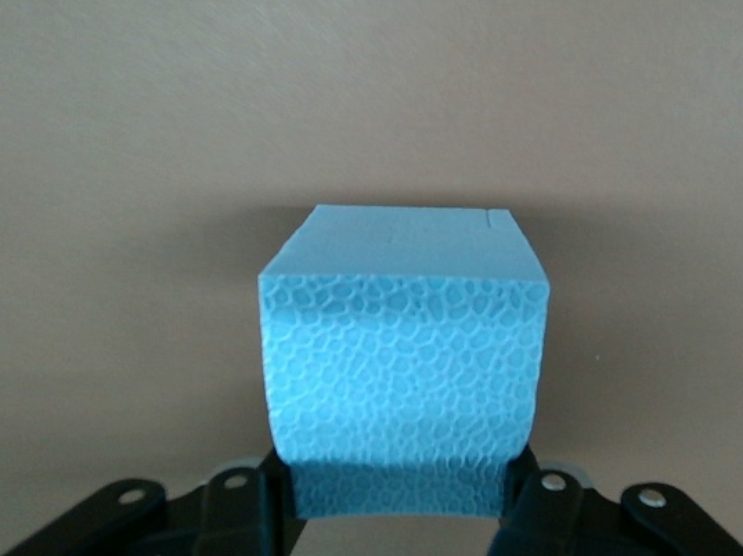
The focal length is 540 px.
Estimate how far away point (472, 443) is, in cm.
12.9
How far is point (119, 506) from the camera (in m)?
0.10
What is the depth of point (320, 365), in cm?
12.2
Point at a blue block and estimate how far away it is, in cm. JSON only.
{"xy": [404, 313], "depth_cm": 12.0}
